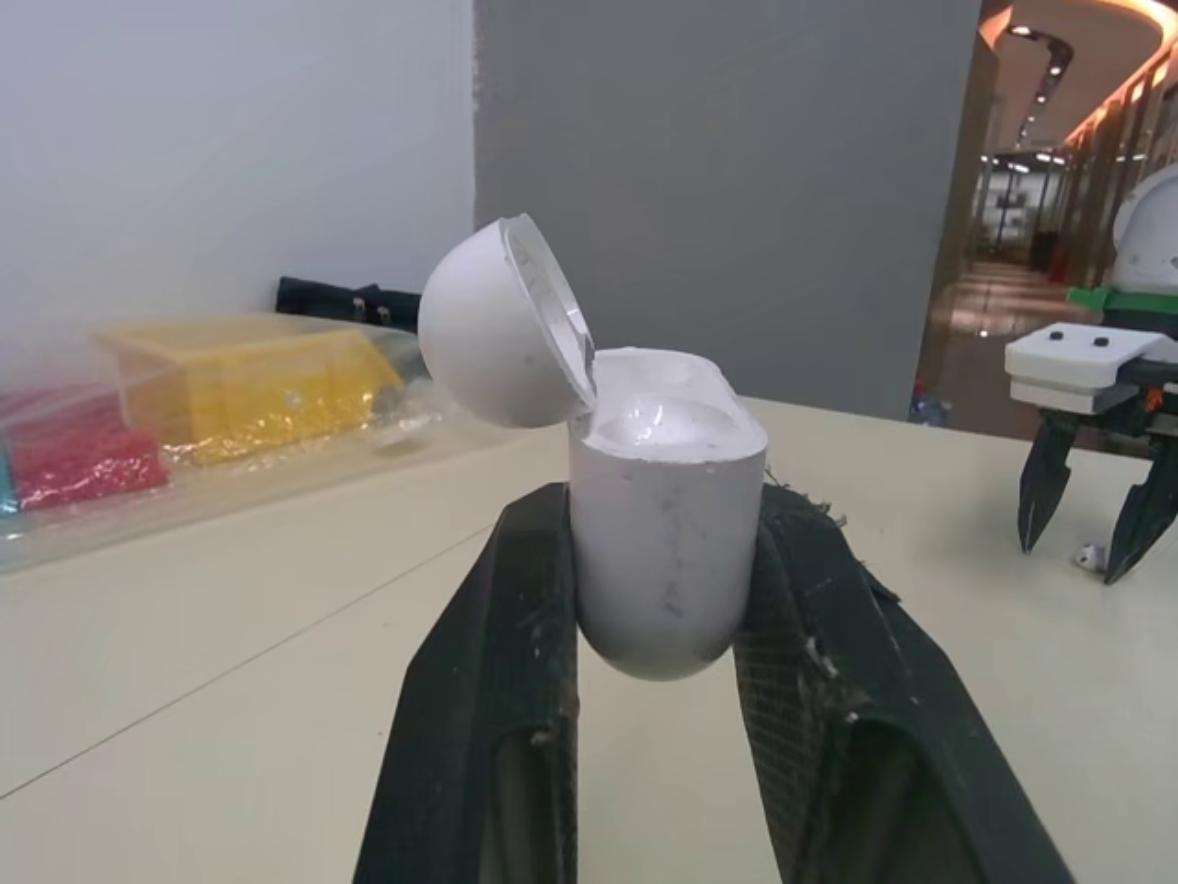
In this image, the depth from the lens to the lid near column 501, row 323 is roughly 72mm.
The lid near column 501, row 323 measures 18mm across.
